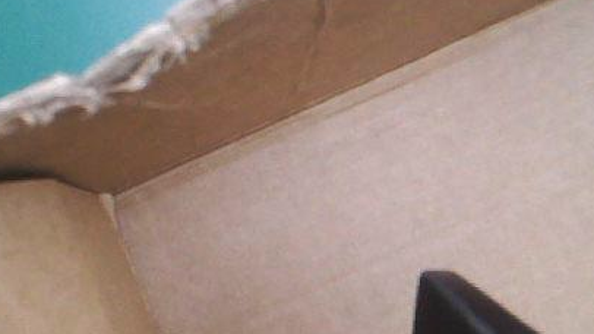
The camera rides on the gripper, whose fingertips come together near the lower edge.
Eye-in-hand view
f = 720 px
Ignoring left-right and up-down, how far ahead of the fingers along the tool axis is the box @ (154,262) in millimeters? Reply in plain English. 52 millimetres forward.
which way to nudge the arm for the box @ (154,262), left or right
Reply in plain English. Should be left.
